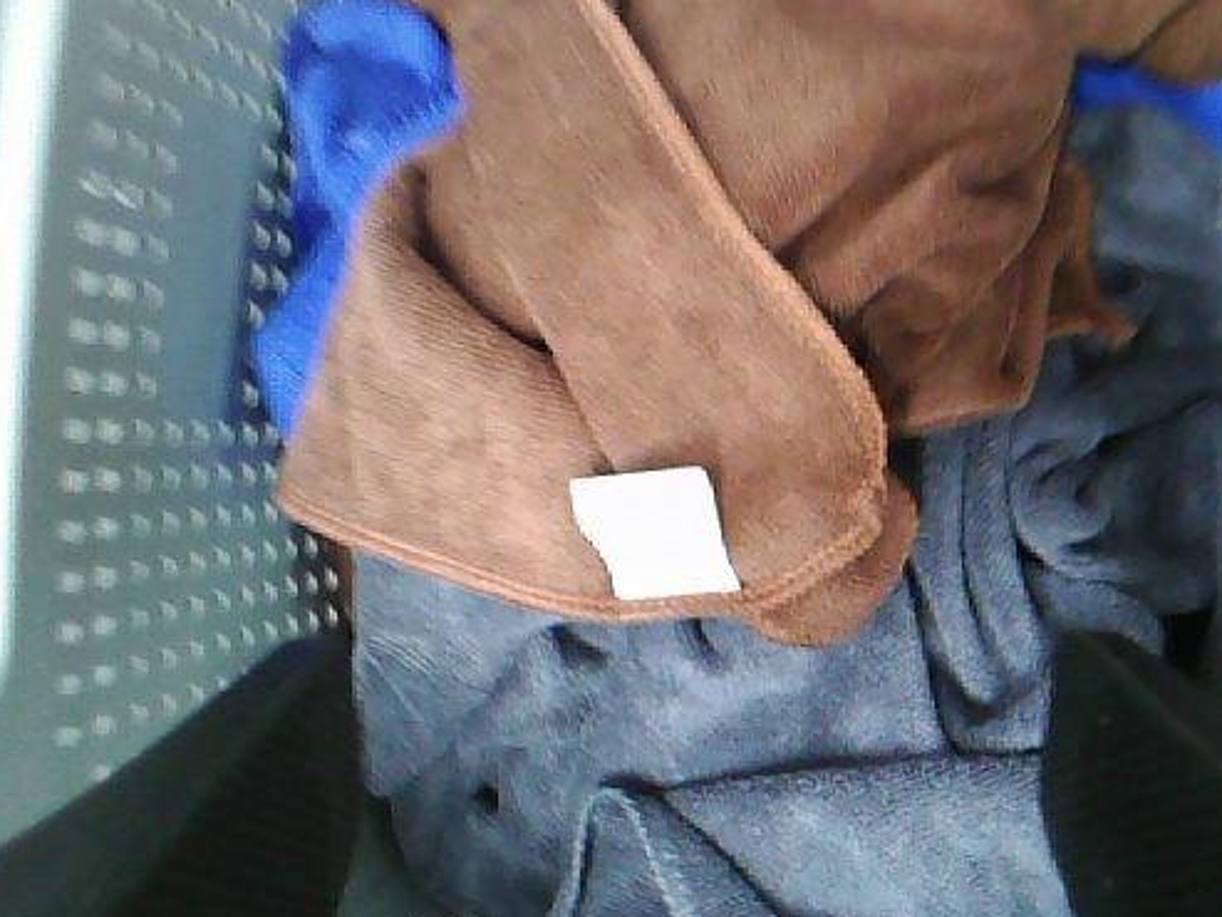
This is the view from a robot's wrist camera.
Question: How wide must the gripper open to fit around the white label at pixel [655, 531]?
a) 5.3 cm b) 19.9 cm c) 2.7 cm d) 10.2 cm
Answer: c

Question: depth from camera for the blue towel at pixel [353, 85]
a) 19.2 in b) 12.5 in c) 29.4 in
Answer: b

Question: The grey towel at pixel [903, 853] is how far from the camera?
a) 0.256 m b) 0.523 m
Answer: a

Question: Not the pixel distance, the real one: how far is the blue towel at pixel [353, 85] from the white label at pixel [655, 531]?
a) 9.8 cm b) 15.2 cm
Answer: b

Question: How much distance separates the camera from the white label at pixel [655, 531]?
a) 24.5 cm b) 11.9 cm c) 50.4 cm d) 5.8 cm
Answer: a

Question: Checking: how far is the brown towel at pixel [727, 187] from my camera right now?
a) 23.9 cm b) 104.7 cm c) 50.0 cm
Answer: a

